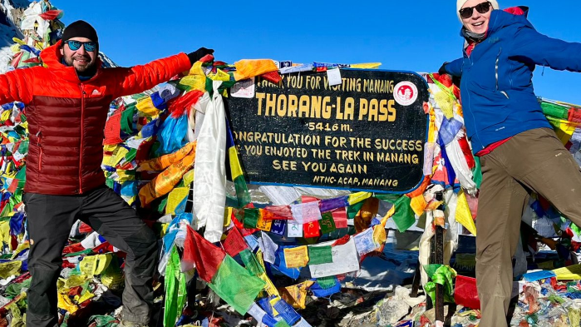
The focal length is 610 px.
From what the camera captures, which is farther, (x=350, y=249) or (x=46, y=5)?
(x=46, y=5)

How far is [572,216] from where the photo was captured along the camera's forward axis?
3.65 m

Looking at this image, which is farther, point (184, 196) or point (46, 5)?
point (46, 5)

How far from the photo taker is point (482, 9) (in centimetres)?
400

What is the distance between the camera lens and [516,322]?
4.38 m

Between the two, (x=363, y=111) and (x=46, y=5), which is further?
(x=46, y=5)

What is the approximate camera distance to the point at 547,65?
12.1 feet

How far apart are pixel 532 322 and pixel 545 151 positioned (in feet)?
4.49

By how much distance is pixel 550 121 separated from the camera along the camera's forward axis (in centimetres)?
444

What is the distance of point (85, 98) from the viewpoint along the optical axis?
14.0ft

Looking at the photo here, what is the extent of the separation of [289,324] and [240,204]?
104 cm

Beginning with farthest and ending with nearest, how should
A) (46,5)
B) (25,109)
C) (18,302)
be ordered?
(46,5) → (18,302) → (25,109)

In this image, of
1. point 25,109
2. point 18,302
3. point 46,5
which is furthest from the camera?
point 46,5

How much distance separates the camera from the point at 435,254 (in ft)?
14.7

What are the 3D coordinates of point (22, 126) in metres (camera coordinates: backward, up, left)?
(-7.53, 0.46, 3.21)

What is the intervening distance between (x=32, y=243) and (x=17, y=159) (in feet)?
11.0

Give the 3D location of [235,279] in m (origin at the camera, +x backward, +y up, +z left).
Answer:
(-4.58, -0.85, 0.40)

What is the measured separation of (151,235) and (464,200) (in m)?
2.36

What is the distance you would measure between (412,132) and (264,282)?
159 centimetres

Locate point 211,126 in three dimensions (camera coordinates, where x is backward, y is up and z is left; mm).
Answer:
(-4778, 294, 608)

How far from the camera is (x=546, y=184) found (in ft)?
12.0

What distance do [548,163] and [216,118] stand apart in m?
2.47

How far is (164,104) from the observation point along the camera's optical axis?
16.8 ft
